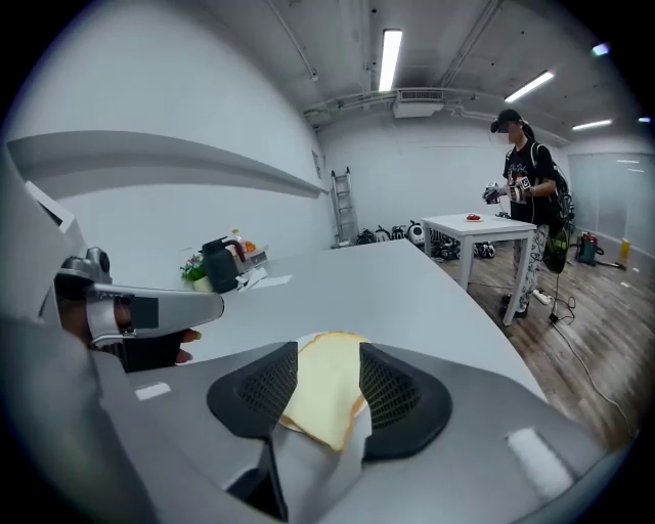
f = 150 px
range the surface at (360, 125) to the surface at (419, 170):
1396 millimetres.
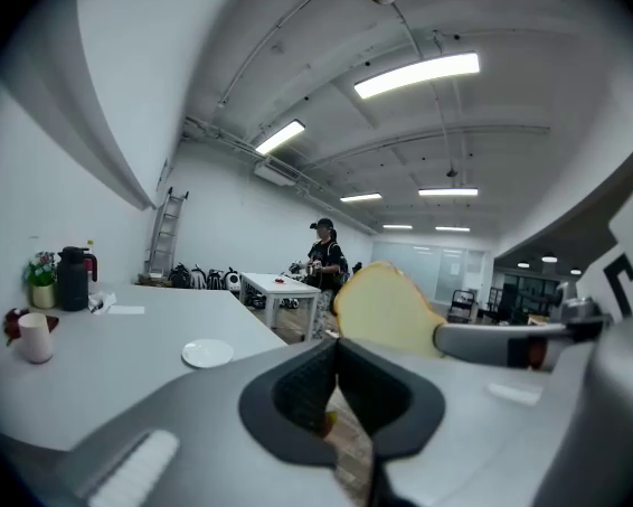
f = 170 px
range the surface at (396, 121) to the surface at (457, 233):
4466 millimetres.
